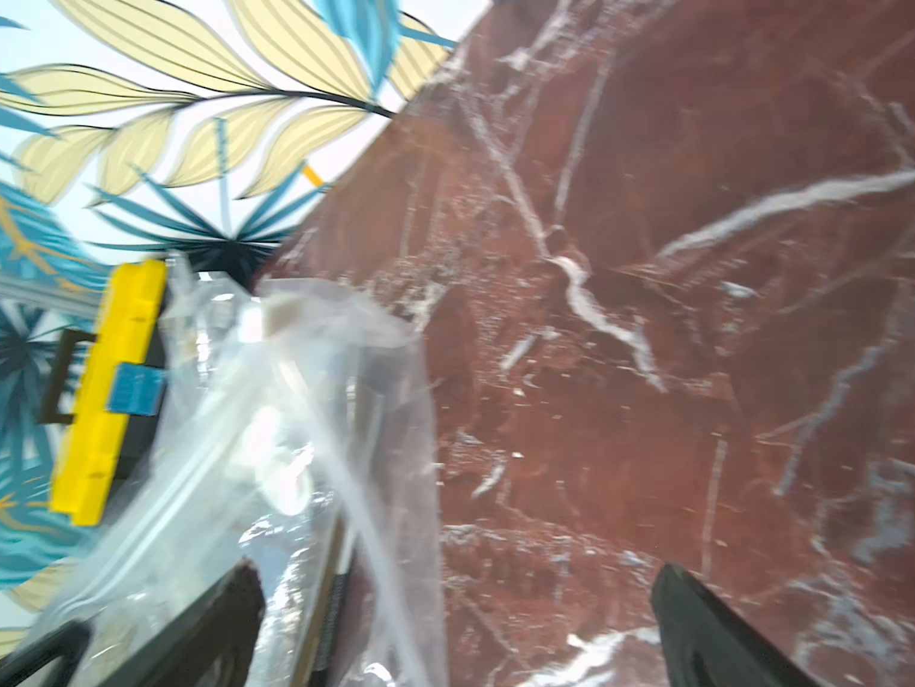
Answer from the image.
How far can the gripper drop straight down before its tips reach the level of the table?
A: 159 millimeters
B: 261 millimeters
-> A: 159 millimeters
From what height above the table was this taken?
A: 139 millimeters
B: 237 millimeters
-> B: 237 millimeters
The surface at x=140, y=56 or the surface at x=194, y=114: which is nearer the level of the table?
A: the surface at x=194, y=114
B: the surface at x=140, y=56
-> A: the surface at x=194, y=114
